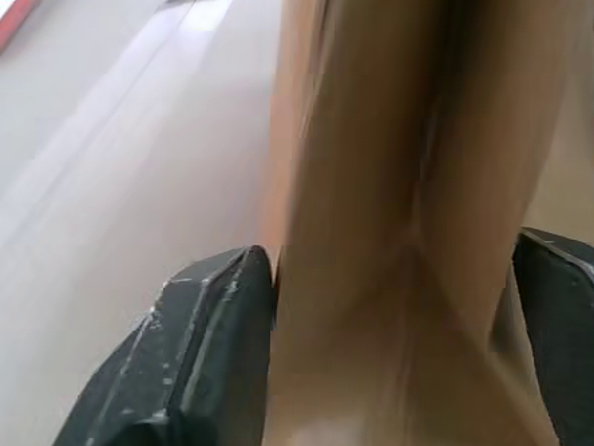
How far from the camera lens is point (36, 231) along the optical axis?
0.219m

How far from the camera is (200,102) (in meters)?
0.294

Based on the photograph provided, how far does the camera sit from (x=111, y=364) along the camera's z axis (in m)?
0.064

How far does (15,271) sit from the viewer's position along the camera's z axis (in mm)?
201

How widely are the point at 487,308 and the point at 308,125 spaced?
1.73 inches

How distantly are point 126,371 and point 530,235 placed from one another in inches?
2.51

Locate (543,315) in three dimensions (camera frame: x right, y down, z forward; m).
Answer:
(0.039, 0.014, 0.080)

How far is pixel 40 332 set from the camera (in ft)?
0.578

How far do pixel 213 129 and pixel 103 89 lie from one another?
0.089 m

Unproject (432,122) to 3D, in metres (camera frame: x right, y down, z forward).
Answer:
(0.025, -0.018, 0.096)

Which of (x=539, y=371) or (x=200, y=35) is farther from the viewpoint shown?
(x=200, y=35)

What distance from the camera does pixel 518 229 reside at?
8.6 cm

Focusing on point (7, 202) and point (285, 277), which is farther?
point (7, 202)

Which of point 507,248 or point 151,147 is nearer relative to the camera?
point 507,248

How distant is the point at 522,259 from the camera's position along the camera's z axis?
8.5cm

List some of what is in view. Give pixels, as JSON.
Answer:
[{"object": "narrow side wall", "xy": [410, 170]}]

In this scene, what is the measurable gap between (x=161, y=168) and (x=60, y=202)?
0.146 feet

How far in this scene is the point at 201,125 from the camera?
0.905ft
